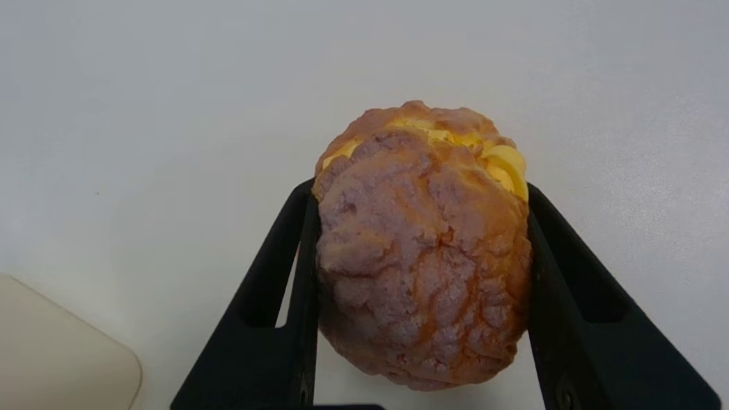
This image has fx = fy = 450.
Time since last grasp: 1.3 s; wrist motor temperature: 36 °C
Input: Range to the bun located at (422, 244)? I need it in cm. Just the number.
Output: 9.8
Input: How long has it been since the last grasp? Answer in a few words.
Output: 1.3 seconds
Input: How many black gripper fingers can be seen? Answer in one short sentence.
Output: There are two black gripper fingers.
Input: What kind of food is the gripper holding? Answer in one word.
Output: Pastry
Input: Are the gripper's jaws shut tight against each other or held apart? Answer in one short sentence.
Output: The jaws are held apart.
